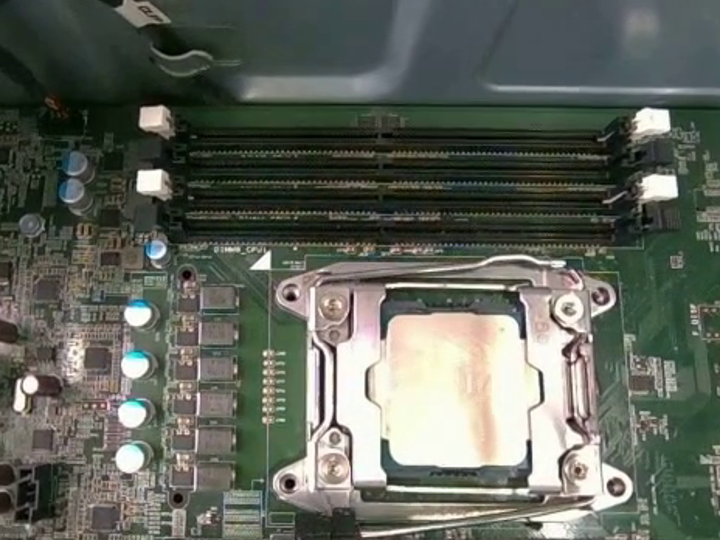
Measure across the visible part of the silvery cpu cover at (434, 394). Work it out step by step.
Actual size ≈ 8.4 cm
Edges: (305, 403), (595, 383)
Size in pixels = √((595 - 305)² + (403 - 383)²) = 291 px
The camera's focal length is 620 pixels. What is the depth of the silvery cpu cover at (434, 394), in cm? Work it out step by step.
Distance from the camera = focal length · actual size / size in pixels = 620 · 8.4 / 291 = 17.9 cm
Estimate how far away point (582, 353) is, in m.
0.177
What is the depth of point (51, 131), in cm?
19.8
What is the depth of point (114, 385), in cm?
18.2
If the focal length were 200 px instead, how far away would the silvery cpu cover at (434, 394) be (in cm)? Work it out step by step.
Distance from the camera = focal length · actual size / size in pixels = 200 · 8.4 / 291 = 5.8 cm
